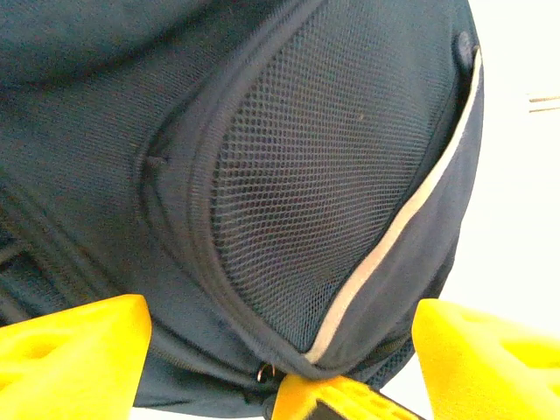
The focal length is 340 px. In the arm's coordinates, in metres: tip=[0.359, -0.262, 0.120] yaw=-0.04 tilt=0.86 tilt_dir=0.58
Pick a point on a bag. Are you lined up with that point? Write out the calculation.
Bag: at (255, 166)
Going straight down, the gripper lands at: (237, 297)
Offset right in the picture ≈ 0.003 m
Offset up in the picture ≈ 0.042 m
Picture right, in the arm's axes = (cos(yaw), sin(yaw)) = (cos(-0.04), sin(-0.04)) = (0.999, -0.040)
Picture up, in the arm's axes = (-sin(yaw), cos(yaw)) = (0.040, 0.999)
Move = offset right * picture right + offset up * picture up = 0.003 * (0.999, -0.040) + 0.042 * (0.040, 0.999) = (0.005, 0.042) m
New position = tip + move = (0.359, -0.262) + (0.005, 0.042) = (0.364, -0.220) m
Length of the move = sqrt(0.005^2 + 0.042^2) = 0.042 m
Lined up (within 0.02 m)? 0.042 >= 0.02, so no
